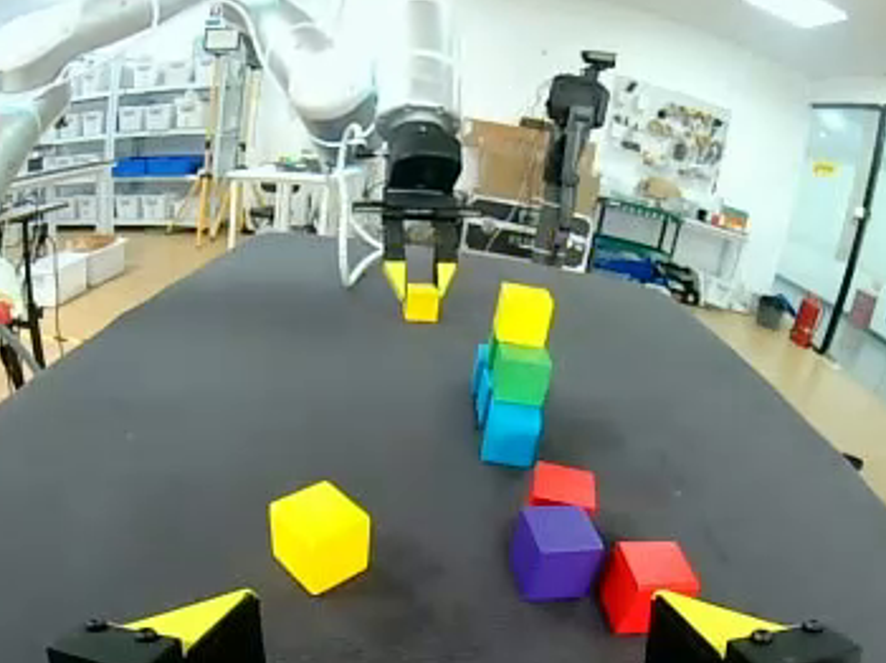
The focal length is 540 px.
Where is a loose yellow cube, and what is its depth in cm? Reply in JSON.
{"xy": [320, 535], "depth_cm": 19.5}
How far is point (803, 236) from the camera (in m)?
4.269
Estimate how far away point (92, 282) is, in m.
2.602
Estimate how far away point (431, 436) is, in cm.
33.2
